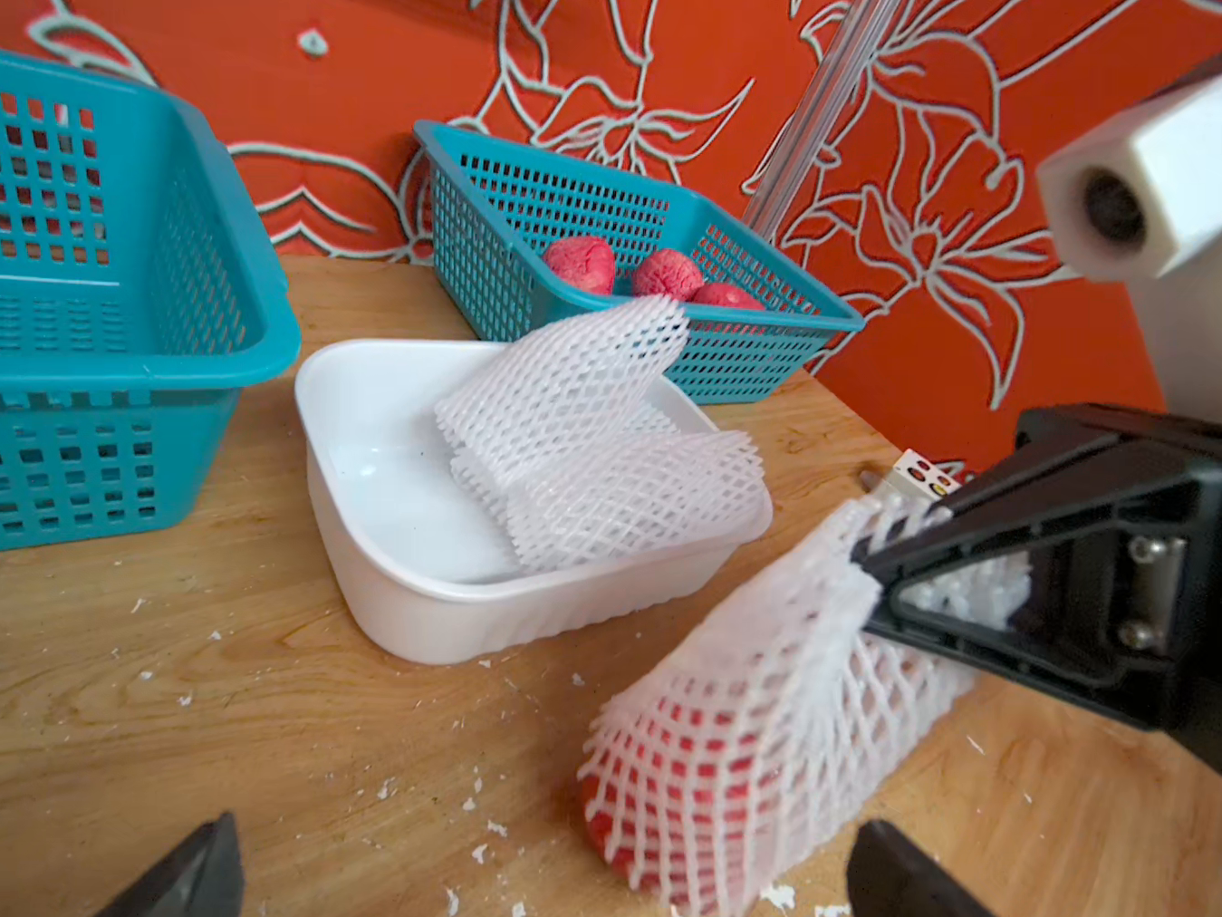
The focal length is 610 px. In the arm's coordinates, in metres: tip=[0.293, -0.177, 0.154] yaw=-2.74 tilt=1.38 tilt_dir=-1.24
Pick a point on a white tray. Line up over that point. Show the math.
White tray: pixel (445, 601)
Spot straight below the gripper: below the image
Error right in the image ~ -0.015 m
Error up in the image ~ 0.113 m
Image right, in the arm's axes = (cos(yaw), sin(yaw)) = (cos(-2.74), sin(-2.74)) = (-0.920, -0.391)
Image up, in the arm's axes = (-sin(yaw), cos(yaw)) = (0.391, -0.920)
Move = error right * image right + error up * image up = -0.015 * (-0.920, -0.391) + 0.113 * (0.391, -0.920) = (0.058, -0.098) m
Target = tip + move = (0.293, -0.177) + (0.058, -0.098) = (0.351, -0.275) m
Distance to move = sqrt(0.058**2 + (-0.098)**2) = 0.114 m
Lined up already (within 0.02 m)? 0.114 >= 0.02, so no
